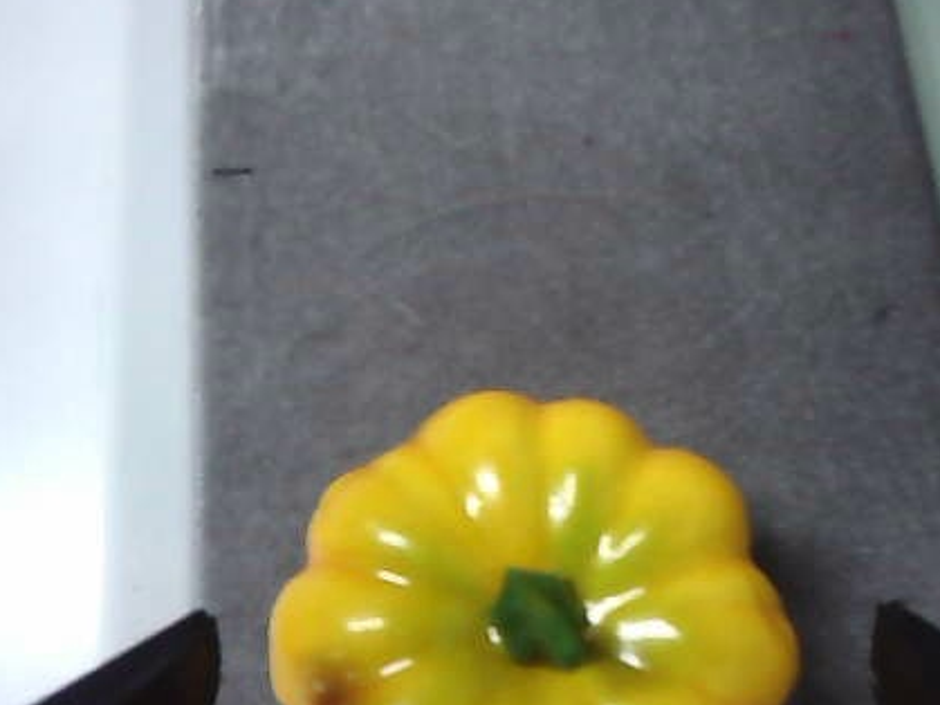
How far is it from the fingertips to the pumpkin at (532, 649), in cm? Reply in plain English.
Distance from the claw tips to the pumpkin at (532, 649) is estimated at 0.3 cm.
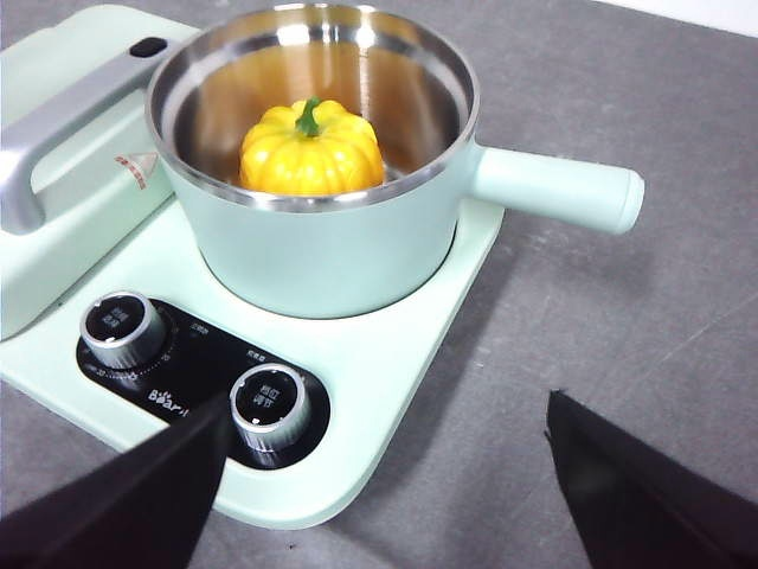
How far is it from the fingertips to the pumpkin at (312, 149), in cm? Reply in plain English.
Distance from the claw tips to the pumpkin at (312, 149) is estimated at 19.5 cm.
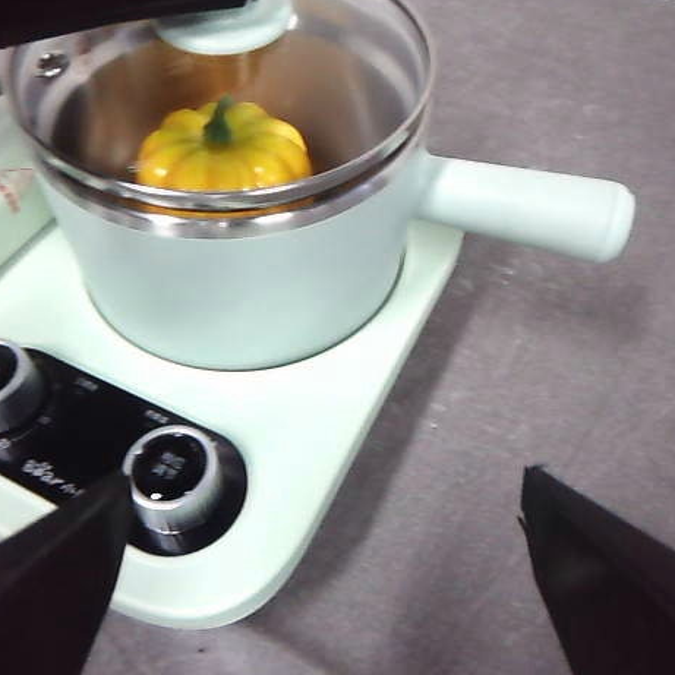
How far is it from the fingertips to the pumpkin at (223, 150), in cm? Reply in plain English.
Distance from the claw tips to the pumpkin at (223, 150) is estimated at 20.4 cm.
